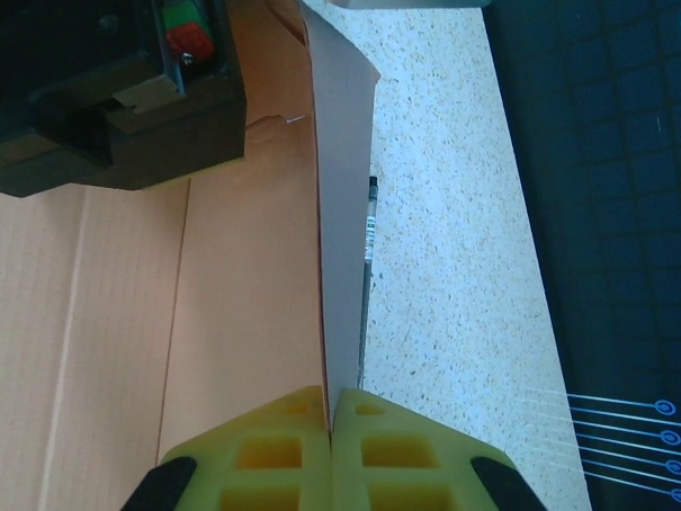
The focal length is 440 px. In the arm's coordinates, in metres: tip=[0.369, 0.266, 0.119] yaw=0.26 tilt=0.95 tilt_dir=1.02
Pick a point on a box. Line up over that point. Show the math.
Box: pixel (134, 319)
Going straight down, the gripper lands at: (130, 363)
Offset right in the image ~ 0.001 m
Offset up in the image ~ 0.017 m
Image right, in the arm's axes = (cos(yaw), sin(yaw)) = (cos(0.26), sin(0.26)) = (0.966, 0.257)
Image up, in the arm's axes = (-sin(yaw), cos(yaw)) = (-0.257, 0.966)
Move = offset right * image right + offset up * image up = 0.001 * (0.966, 0.257) + 0.017 * (-0.257, 0.966) = (-0.003, 0.017) m
Goal = tip + move = (0.369, 0.266) + (-0.003, 0.017) = (0.366, 0.283) m
Length of the move = sqrt((-0.003)**2 + 0.017**2) = 0.017 m
Lined up to begin with (within 0.02 m)? 0.017 < 0.02, so yes
